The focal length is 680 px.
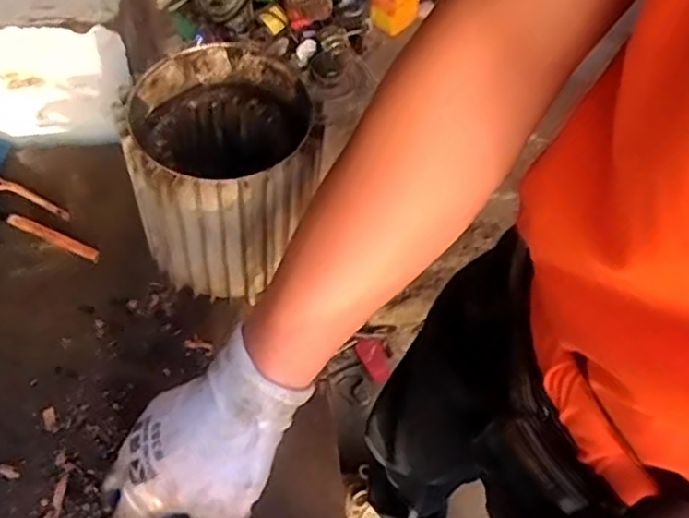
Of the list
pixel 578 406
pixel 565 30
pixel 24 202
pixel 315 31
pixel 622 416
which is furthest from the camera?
pixel 315 31

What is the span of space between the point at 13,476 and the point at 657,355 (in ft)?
1.385

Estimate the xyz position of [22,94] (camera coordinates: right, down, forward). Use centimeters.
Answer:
(-29.6, -15.1, 60.2)

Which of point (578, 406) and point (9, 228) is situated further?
point (9, 228)

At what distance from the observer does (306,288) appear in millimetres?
381

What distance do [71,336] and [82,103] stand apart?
23.2 cm

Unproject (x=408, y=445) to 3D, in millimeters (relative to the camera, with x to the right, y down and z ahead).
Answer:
(72, 215, 784)

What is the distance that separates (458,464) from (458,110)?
1.768 feet

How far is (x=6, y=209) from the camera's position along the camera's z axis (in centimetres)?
56.5

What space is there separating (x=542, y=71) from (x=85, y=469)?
15.66 inches

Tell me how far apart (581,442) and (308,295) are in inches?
7.56

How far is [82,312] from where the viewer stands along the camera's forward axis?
0.542 m

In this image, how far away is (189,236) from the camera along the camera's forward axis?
49.2 cm

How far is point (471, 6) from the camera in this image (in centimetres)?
33.7

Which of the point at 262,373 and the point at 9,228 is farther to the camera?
the point at 9,228

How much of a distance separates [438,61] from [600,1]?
0.076 metres

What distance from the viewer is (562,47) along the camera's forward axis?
332 mm

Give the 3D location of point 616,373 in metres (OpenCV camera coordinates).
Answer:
(0.131, 0.056, 0.343)

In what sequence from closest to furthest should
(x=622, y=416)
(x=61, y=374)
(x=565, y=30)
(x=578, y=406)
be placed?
(x=565, y=30) → (x=622, y=416) → (x=578, y=406) → (x=61, y=374)

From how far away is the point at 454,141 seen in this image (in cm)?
36.6

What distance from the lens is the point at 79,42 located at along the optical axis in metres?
0.569

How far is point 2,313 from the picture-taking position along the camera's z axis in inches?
21.01

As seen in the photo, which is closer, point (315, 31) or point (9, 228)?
point (9, 228)
